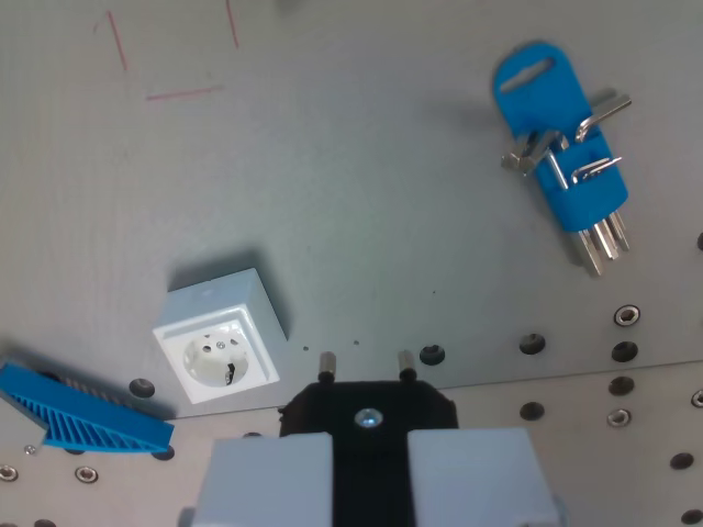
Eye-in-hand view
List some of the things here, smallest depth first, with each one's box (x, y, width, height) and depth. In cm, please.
1. blue hex key set: [493, 43, 139, 234], 38.2 cm
2. white power socket: [154, 269, 132, 134], 42.3 cm
3. blue plastic comb: [0, 363, 174, 90], 46.4 cm

